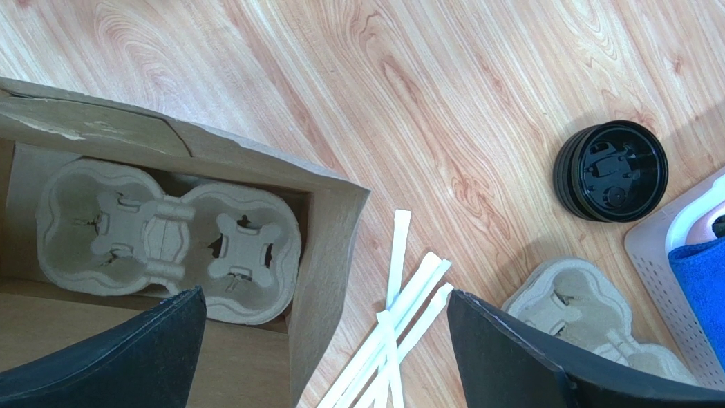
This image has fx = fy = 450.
dist the pulp cup carrier at column 171, row 249 to the loose black lid at column 610, row 171: 0.399 m
estimated width of the loose black lid at column 610, row 171: 0.098 m
the white basket at column 659, row 249 depth: 0.367 m
